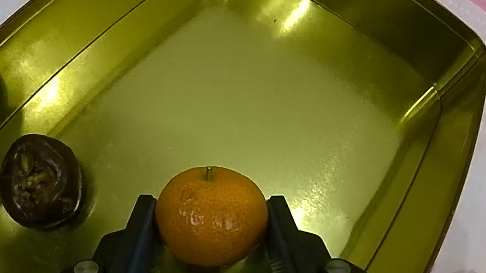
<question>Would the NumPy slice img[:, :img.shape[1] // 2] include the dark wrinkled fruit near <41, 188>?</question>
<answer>yes</answer>
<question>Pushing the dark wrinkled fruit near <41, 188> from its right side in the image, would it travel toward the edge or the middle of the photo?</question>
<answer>the edge</answer>
